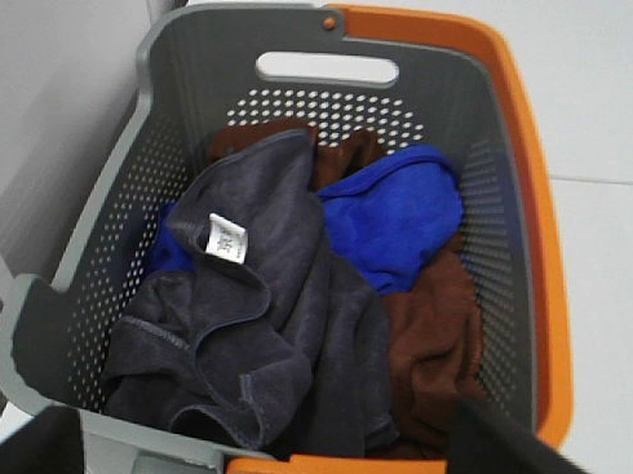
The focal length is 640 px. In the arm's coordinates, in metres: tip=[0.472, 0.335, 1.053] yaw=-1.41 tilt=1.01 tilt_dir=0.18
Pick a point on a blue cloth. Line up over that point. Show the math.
Blue cloth: at (394, 212)
Going straight down, the gripper lands: below the picture
Offset right in the picture ≈ 0.100 m
Offset up in the picture ≈ 0.294 m
Picture right, in the arm's axes = (cos(yaw), sin(yaw)) = (cos(-1.41), sin(-1.41)) = (0.160, -0.987)
Picture up, in the arm's axes = (-sin(yaw), cos(yaw)) = (0.987, 0.160)
Move = offset right × picture right + offset up × picture up = 0.100 × (0.160, -0.987) + 0.294 × (0.987, 0.160) = (0.306, -0.052) m
Target = tip + move = (0.472, 0.335) + (0.306, -0.052) = (0.778, 0.283) m
Length of the move = √(0.306² + (-0.052)²) = 0.310 m
Lined up before the move (within 0.02 m)? 0.310 ≥ 0.02, so no
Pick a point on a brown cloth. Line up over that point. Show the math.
Brown cloth: at (435, 342)
Going straight down, the gripper lands: below the picture
Offset right in the picture ≈ 0.109 m
Offset up in the picture ≈ 0.169 m
Picture right, in the arm's axes = (cos(yaw), sin(yaw)) = (cos(-1.41), sin(-1.41)) = (0.160, -0.987)
Picture up, in the arm's axes = (-sin(yaw), cos(yaw)) = (0.987, 0.160)
Move = offset right × picture right + offset up × picture up = 0.109 × (0.160, -0.987) + 0.169 × (0.987, 0.160) = (0.184, -0.081) m
Target = tip + move = (0.472, 0.335) + (0.184, -0.081) = (0.656, 0.254) m
Length of the move = √(0.184² + (-0.081)²) = 0.201 m
Lined up before the move (within 0.02 m)? 0.201 ≥ 0.02, so no
